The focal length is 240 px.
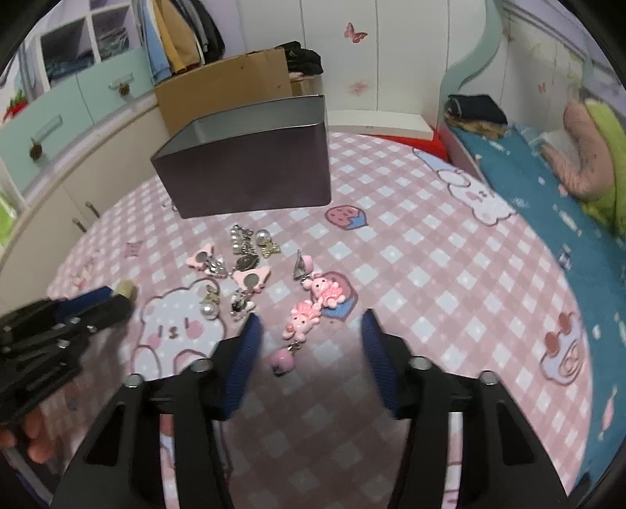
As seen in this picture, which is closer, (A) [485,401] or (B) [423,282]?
(A) [485,401]

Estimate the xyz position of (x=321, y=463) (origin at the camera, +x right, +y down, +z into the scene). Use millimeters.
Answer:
(6, 94, 83)

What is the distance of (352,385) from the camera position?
107 mm

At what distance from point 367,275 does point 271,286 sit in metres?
0.06

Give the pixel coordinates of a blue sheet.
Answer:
(548, 188)

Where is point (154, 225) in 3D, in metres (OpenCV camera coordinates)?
(-0.158, -0.036, 0.211)

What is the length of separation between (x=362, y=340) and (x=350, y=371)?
1.7 cm

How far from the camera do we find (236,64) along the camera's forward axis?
21.28 inches

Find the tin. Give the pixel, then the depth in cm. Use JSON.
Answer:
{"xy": [250, 172], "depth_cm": 16.8}

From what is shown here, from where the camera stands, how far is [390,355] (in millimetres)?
81

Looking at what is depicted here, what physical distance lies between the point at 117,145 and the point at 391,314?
935 millimetres

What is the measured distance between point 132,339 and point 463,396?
0.634 ft

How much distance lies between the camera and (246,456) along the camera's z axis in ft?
0.29

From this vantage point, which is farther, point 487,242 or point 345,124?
point 345,124

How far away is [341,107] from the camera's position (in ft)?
4.12

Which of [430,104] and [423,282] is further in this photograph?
[430,104]

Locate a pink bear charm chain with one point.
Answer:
[303,321]

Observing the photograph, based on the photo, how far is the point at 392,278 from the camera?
0.465 ft

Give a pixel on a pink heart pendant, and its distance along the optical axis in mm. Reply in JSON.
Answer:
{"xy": [283, 362], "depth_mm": 115}

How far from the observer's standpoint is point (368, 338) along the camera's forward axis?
0.10 meters

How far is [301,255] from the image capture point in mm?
150
